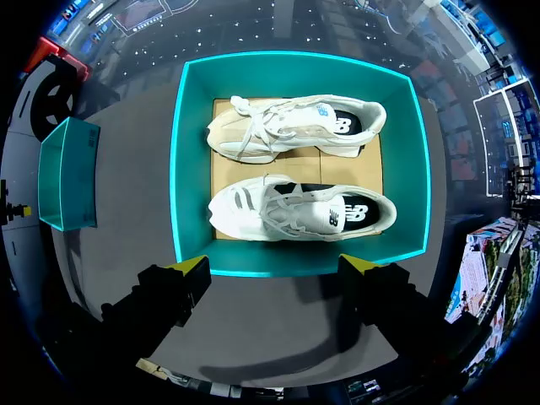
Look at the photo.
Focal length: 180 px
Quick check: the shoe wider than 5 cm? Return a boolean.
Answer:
true
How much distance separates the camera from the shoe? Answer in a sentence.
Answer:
The camera sees the shoe at a depth of 24 cm.
